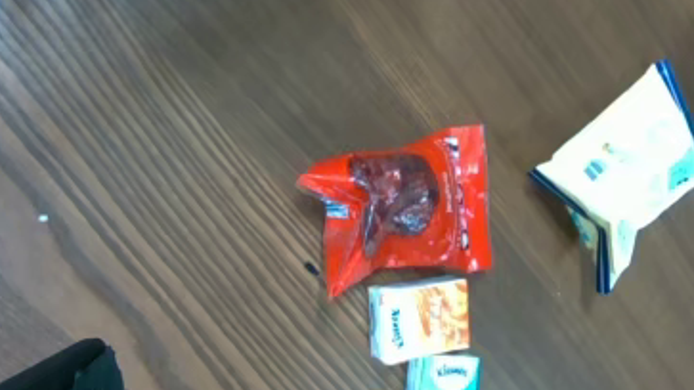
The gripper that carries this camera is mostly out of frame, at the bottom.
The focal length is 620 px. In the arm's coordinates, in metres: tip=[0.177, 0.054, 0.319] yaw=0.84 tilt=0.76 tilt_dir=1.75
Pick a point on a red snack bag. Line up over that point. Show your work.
Red snack bag: pixel (406, 195)
Where the gripper would land: (156, 258)
Gap right in the picture ≈ 0.152 m
Gap up in the picture ≈ 0.042 m
Picture right, in the arm's axes = (cos(yaw), sin(yaw)) = (cos(0.84), sin(0.84)) = (0.667, 0.745)
Picture up, in the arm's axes = (-sin(yaw), cos(yaw)) = (-0.745, 0.667)
Move = gap right × picture right + gap up × picture up = 0.152 × (0.667, 0.745) + 0.042 × (-0.745, 0.667) = (0.070, 0.141) m
Target = tip + move = (0.177, 0.054) + (0.070, 0.141) = (0.247, 0.195) m
Distance to move = √(0.070² + 0.141²) = 0.157 m
Lined up to begin with (within 0.02 m)? 0.157 ≥ 0.02, so no
